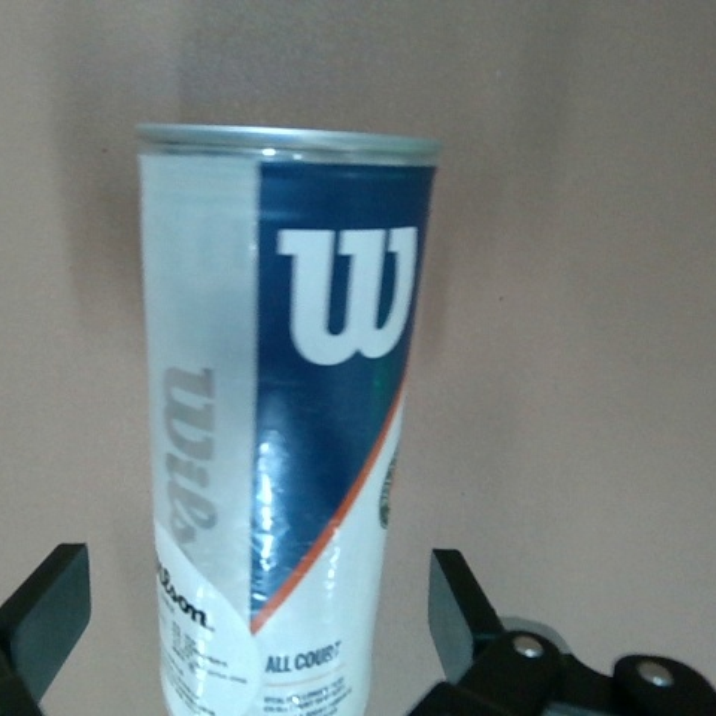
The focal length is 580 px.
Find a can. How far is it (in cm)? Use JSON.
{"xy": [284, 234], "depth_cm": 12.0}
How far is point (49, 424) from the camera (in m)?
0.218
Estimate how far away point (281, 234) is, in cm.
12.0
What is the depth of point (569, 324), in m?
0.202
